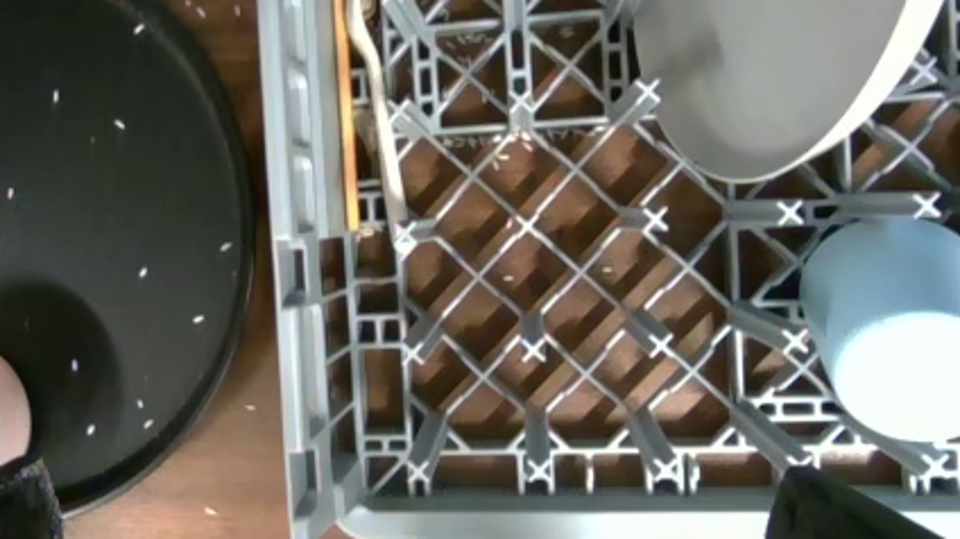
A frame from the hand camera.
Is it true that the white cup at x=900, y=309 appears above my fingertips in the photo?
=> yes
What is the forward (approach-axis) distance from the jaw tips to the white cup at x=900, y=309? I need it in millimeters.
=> 177 millimeters
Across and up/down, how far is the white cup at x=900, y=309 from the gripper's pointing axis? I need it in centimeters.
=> 19.3 centimeters to the right, 7.5 centimeters down
